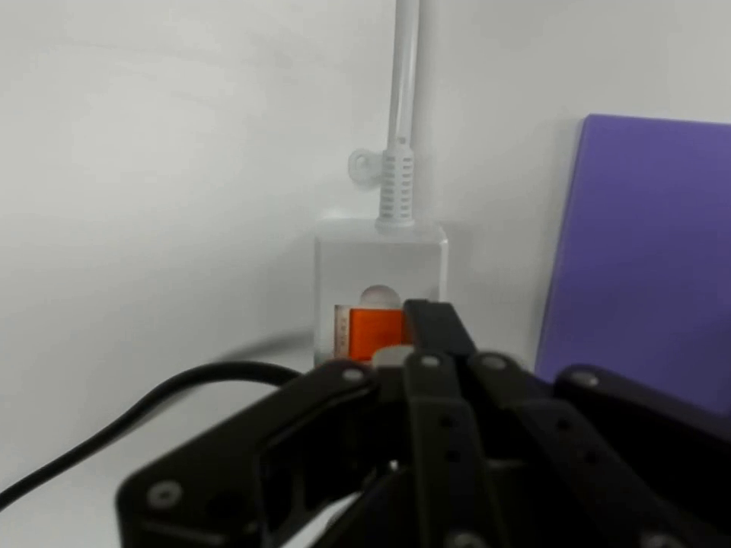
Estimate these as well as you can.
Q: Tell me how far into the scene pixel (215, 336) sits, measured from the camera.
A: Approx. 251 millimetres
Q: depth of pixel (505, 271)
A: Approx. 246 millimetres
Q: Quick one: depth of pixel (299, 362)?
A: Approx. 254 millimetres
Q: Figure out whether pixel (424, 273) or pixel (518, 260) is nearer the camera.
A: Pixel (424, 273)
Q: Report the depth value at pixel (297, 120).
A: Approx. 228 millimetres
